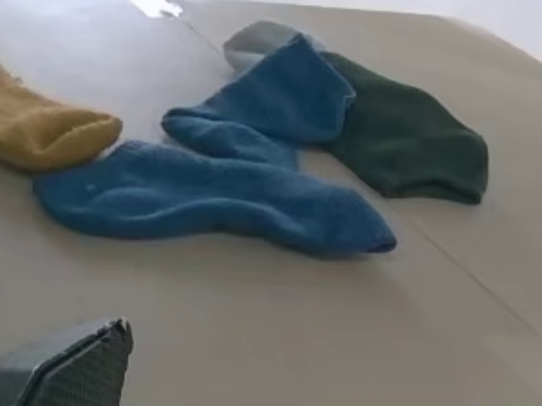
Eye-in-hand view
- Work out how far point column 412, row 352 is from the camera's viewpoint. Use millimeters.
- About 306 mm.
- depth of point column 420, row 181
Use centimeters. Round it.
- 43 cm or so.
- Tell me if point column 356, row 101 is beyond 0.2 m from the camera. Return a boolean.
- True
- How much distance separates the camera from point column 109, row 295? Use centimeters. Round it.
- About 30 cm from the camera.
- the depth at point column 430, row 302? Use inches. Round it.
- Looks like 13 in.
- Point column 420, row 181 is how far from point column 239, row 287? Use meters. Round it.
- Looks like 0.16 m.
